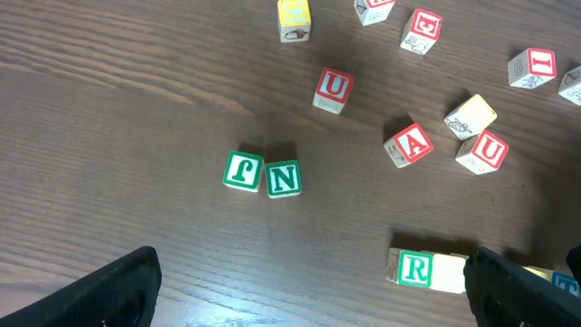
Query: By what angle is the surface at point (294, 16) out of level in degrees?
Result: 5 degrees
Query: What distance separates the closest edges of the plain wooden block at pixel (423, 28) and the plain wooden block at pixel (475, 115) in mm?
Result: 67 millimeters
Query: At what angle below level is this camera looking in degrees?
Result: 80 degrees
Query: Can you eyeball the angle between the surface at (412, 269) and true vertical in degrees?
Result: 88 degrees
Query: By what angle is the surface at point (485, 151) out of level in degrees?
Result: 1 degree
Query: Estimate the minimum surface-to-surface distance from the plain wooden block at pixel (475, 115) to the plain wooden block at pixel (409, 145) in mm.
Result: 42 millimeters
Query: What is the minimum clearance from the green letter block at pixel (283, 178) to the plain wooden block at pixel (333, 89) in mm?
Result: 65 millimeters
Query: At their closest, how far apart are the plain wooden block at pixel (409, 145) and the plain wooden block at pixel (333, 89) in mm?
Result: 53 millimeters
